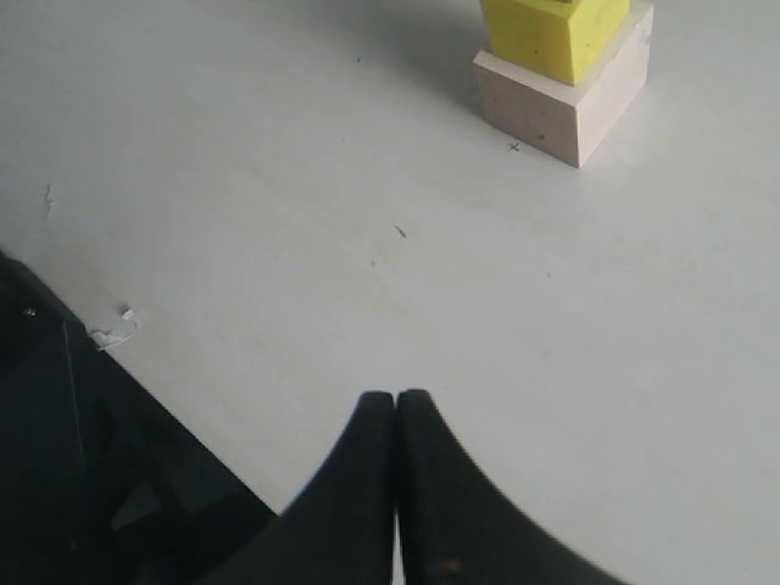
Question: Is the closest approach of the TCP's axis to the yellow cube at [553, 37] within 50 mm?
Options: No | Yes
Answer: No

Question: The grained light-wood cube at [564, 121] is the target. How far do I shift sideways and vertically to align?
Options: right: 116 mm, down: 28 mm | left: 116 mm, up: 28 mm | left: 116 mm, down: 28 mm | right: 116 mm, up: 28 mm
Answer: right: 116 mm, up: 28 mm

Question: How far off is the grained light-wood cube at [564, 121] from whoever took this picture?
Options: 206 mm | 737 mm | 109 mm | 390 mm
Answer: 390 mm

